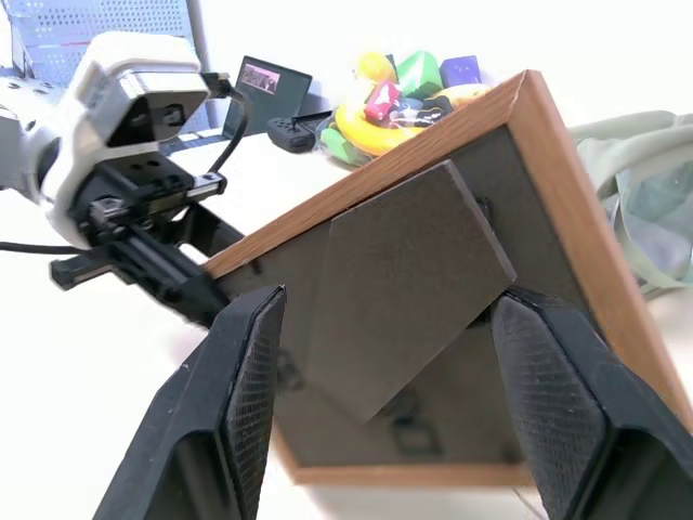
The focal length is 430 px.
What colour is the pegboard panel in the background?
Light blue.
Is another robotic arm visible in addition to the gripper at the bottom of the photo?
Yes, there is one.
Which of these two is further from the camera: the point at column 486, row 232, the spot at column 402, row 282?
The spot at column 402, row 282
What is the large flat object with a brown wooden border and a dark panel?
It appears to be the back of a picture frame.
What is the direct line distance between the point at column 507, row 350 and the spot at column 402, row 282?
1.7 inches
Along the viewing direction, how far away is the point at column 164, row 167?
8.2 inches
